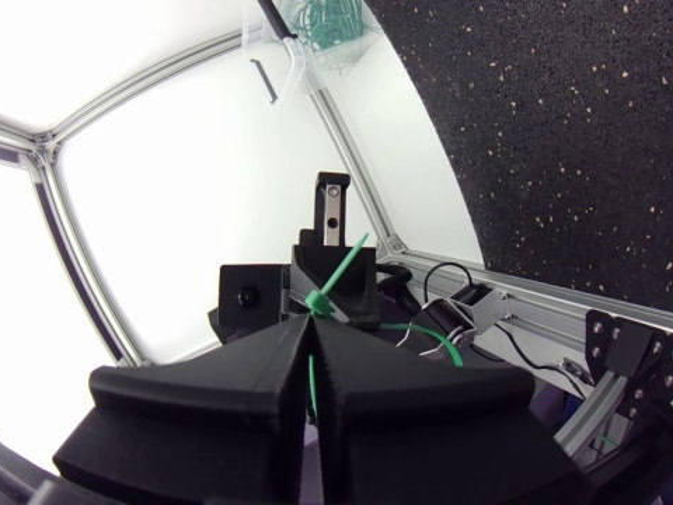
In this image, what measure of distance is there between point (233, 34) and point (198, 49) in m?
0.101

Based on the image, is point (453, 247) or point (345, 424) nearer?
point (345, 424)

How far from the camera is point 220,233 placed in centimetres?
74.7

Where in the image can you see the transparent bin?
(335,28)

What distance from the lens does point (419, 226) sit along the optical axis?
2.245 feet

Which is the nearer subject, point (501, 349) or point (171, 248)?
point (501, 349)

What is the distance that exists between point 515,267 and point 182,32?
82.5 centimetres

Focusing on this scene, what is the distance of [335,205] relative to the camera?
0.647ft

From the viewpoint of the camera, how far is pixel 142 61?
0.556m

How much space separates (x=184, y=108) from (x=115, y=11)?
0.343m

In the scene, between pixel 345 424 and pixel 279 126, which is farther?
pixel 279 126

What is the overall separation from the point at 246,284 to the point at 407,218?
0.565 m

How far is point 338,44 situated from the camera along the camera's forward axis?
0.400 meters

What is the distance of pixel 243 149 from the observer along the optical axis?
2.422 feet

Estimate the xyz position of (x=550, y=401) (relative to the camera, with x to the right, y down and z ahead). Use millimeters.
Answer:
(1160, 812, 1293)

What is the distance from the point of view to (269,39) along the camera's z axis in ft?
1.877

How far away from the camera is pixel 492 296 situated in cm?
45.5

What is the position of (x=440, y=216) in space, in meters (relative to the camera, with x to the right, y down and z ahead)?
(0.200, -0.066, 0.584)
